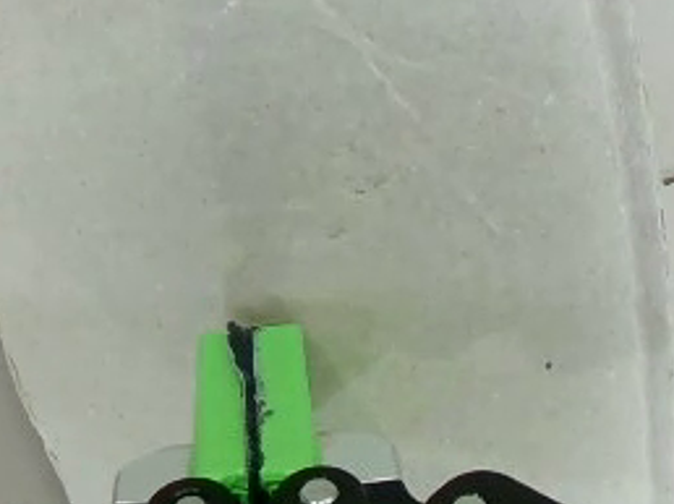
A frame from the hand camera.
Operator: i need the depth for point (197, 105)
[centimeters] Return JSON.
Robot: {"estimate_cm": 14.9}
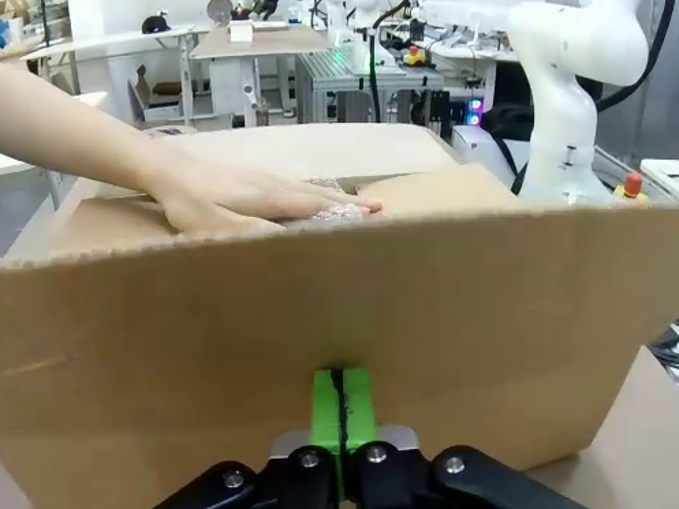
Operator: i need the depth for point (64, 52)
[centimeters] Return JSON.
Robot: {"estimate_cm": 299.2}
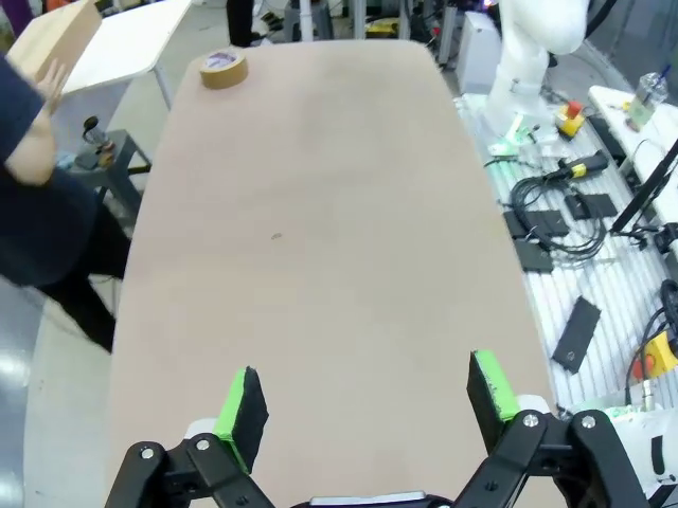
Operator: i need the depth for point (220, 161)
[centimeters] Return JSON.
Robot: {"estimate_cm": 64.0}
